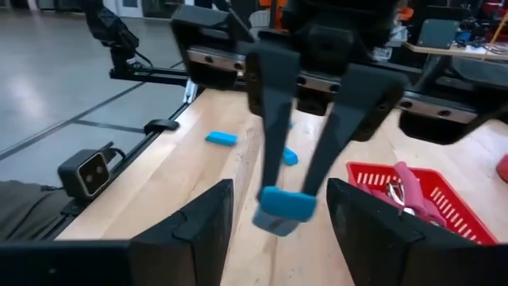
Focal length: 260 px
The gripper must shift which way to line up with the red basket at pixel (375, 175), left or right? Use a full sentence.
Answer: To line up with the red basket at pixel (375, 175), the gripper must shift right.
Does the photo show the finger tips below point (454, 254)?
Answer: No.
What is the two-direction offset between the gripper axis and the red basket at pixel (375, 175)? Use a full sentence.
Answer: In the gripper's frame, pointing the fingers straight at the red basket at pixel (375, 175) calls for a shift of 137 millimeters right and 90 millimeters down.
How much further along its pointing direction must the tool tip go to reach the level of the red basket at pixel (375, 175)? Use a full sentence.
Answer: In the pointing direction, the distance still to close between the jaws and the red basket at pixel (375, 175) is 185 millimeters.
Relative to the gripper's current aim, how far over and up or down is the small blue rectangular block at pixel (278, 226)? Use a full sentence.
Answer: The alignment correction needed for the small blue rectangular block at pixel (278, 226) in the tool frame is 1 millimeter to the left and 14 millimeters down.
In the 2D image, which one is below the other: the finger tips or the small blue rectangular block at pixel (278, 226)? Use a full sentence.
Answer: The small blue rectangular block at pixel (278, 226) appears below the finger tips in the 2D image.
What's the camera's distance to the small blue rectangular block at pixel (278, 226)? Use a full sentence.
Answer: The range from the camera to the small blue rectangular block at pixel (278, 226) is 108 millimeters.
